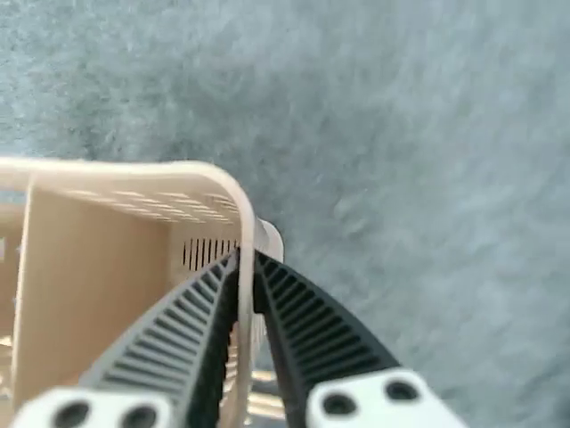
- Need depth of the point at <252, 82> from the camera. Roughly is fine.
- Estimated at 29 centimeters.
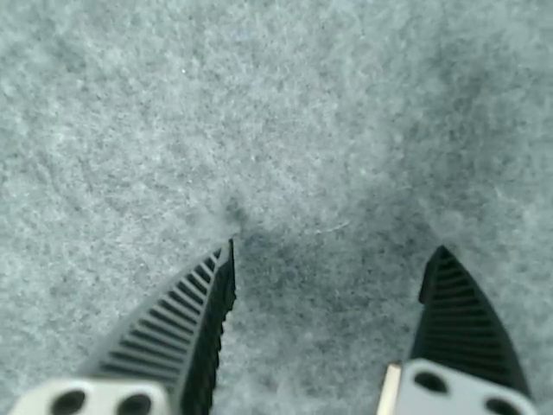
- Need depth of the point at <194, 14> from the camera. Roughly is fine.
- Estimated at 11 centimeters.
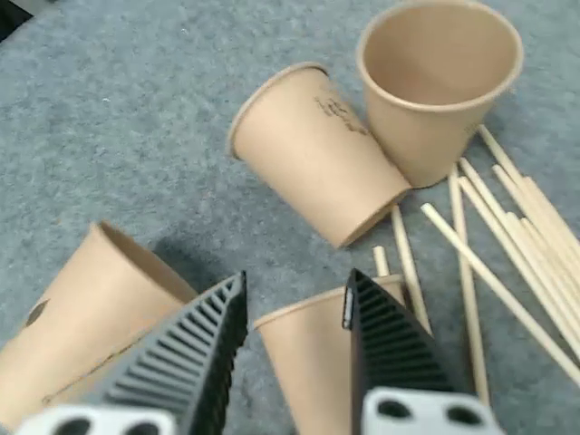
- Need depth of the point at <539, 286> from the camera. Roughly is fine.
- Estimated at 22 centimeters.
